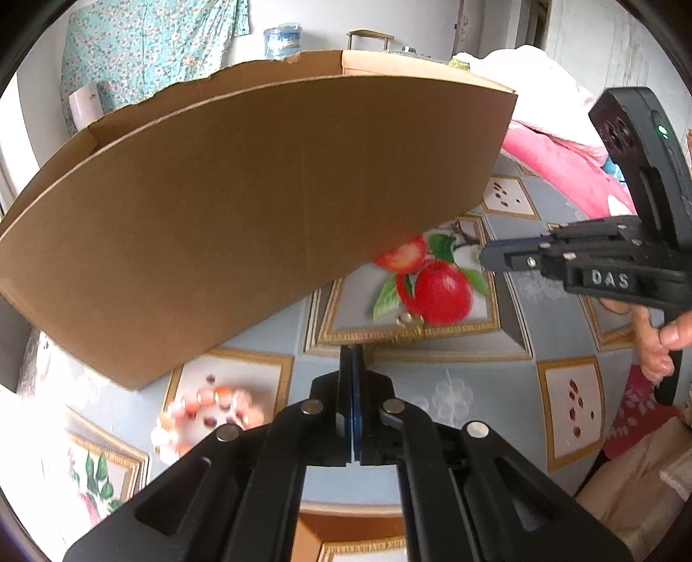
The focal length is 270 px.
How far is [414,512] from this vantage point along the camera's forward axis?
41 millimetres

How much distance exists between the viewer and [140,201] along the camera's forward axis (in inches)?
2.18

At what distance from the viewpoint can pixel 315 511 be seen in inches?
3.34

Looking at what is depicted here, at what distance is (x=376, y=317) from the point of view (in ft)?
0.471

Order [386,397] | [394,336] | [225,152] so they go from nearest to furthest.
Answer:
1. [225,152]
2. [386,397]
3. [394,336]

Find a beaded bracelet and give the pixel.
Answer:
(203, 402)

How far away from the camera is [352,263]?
0.154m

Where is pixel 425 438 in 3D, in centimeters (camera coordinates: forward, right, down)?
(6.2, 2.1, 4.0)

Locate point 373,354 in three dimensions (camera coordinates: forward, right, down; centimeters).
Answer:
(13.1, 1.4, 3.2)

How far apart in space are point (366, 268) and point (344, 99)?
0.347 ft

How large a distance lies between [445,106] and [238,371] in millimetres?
164

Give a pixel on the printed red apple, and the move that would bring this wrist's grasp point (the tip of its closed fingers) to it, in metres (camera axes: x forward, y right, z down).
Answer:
(439, 292), offset (0.024, 0.057, -0.034)

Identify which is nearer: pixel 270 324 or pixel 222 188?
pixel 222 188

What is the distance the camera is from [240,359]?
0.126 metres

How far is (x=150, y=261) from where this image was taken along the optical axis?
0.233 ft

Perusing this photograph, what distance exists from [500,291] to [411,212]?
7.9cm

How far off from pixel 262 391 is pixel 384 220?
0.108m

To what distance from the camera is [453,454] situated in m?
0.061

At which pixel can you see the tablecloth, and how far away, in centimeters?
(454, 389), 11.9 centimeters
